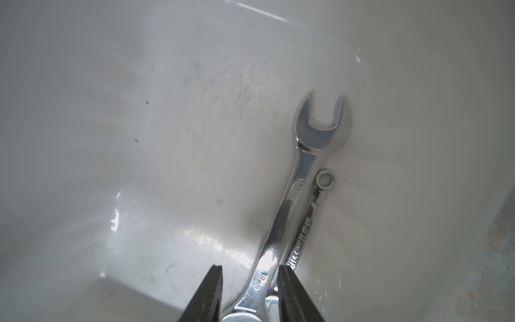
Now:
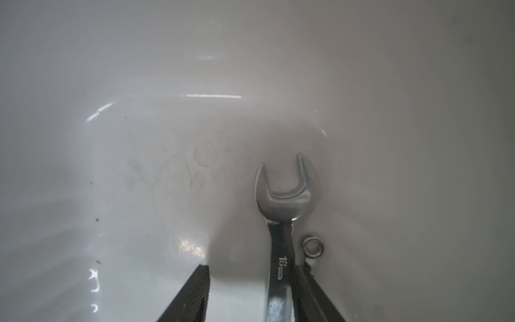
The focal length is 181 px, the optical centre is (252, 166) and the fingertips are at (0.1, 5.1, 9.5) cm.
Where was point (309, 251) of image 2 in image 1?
[321, 182]
